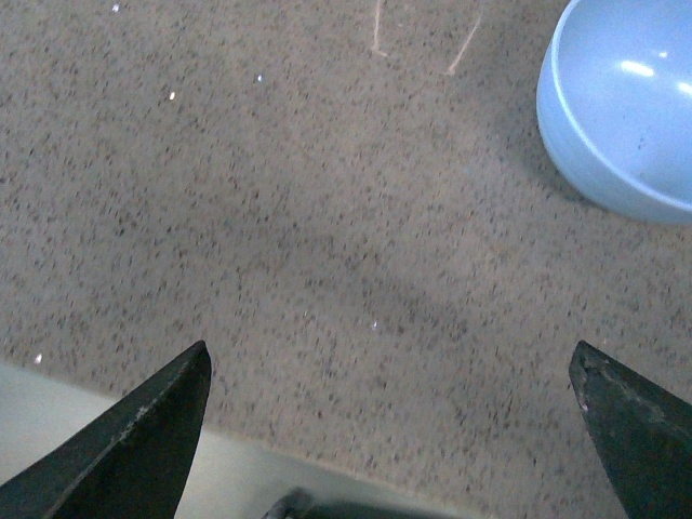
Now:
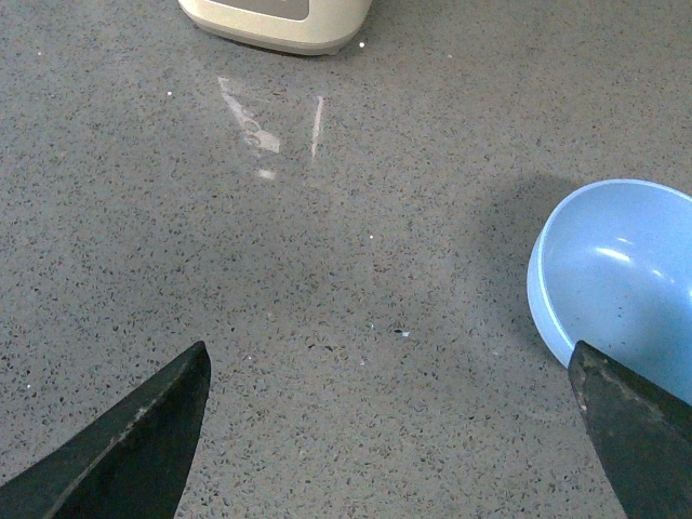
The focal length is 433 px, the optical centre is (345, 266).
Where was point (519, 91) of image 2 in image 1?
out of view
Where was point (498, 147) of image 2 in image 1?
out of view
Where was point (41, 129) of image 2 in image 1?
out of view
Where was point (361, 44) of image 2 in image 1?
out of view
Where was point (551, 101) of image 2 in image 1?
out of view
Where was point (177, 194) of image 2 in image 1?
[390, 25]
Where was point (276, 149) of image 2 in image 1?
out of view
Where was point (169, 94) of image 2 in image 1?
out of view
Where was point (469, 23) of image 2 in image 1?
out of view
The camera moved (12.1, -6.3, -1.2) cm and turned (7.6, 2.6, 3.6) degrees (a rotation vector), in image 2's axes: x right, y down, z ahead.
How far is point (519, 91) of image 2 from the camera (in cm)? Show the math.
In image 1: out of view, so can't triangulate
Estimated depth ≈ 35.8 cm
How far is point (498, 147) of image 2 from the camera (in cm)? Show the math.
In image 1: out of view, so can't triangulate
Estimated depth ≈ 33.1 cm
